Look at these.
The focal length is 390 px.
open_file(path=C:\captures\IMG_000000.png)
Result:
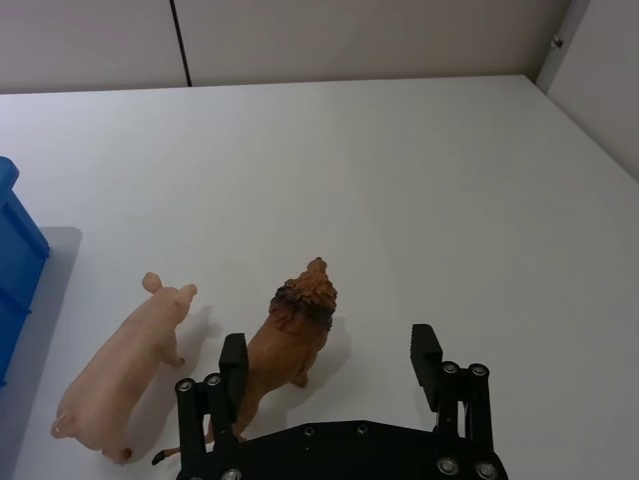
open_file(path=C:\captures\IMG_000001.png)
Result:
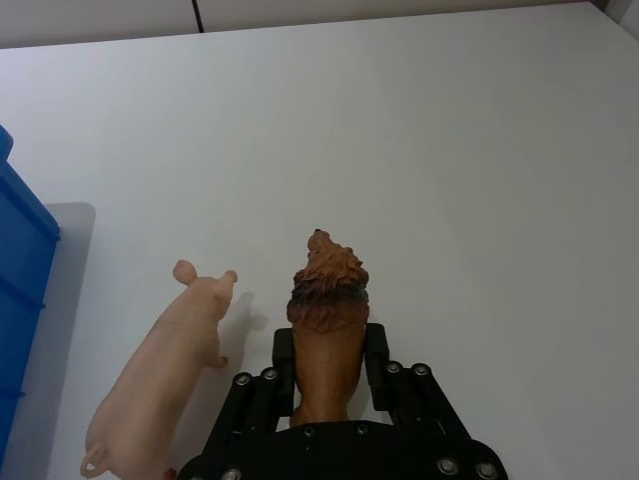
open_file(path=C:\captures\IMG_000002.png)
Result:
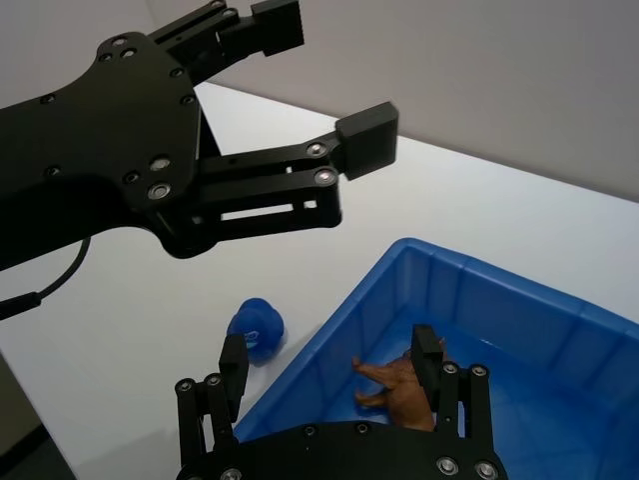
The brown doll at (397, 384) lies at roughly 0.260 metres from the camera.
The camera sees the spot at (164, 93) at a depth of 0.122 metres.
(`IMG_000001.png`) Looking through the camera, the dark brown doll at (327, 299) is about 0.154 metres away.
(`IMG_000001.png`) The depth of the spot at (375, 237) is 0.249 metres.
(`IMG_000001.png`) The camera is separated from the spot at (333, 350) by 0.151 metres.
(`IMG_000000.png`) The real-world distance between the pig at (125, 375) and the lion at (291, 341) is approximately 0.078 metres.
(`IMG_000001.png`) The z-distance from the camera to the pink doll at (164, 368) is 0.150 metres.
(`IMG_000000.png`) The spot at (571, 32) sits 0.436 metres from the camera.
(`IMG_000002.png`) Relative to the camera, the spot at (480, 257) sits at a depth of 0.376 metres.
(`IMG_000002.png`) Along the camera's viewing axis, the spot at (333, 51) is 0.544 metres out.
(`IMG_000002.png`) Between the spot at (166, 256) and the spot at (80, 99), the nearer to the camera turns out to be the spot at (80, 99).
